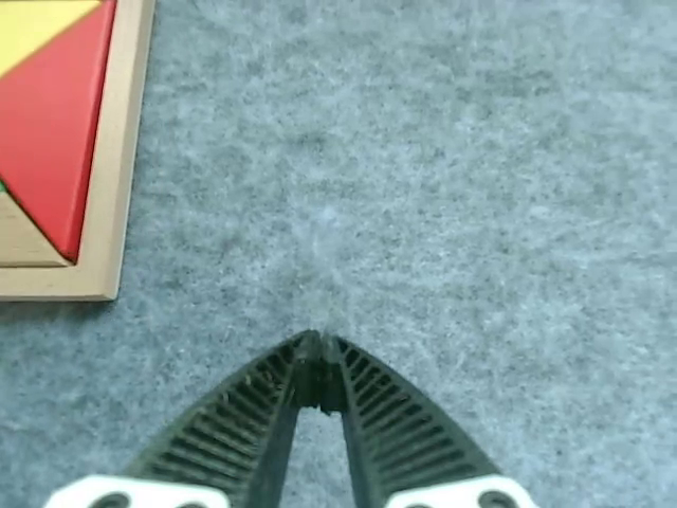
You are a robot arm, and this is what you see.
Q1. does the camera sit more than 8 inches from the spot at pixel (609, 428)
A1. No

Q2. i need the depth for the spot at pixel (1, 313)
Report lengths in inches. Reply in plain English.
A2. Its depth is about 6.0 inches.

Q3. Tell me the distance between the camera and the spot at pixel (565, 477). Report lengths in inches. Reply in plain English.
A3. The spot at pixel (565, 477) sits about 5.3 inches away.

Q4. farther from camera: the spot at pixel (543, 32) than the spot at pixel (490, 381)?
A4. Yes

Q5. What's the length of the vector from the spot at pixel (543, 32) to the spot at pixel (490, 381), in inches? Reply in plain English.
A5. Around 4.9 inches.

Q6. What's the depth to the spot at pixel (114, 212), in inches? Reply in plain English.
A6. The depth is 6.0 inches.

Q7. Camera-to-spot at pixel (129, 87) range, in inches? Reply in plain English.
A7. Depth: 6.4 inches.

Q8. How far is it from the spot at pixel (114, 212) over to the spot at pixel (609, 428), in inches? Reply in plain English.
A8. Just about 6.4 inches.

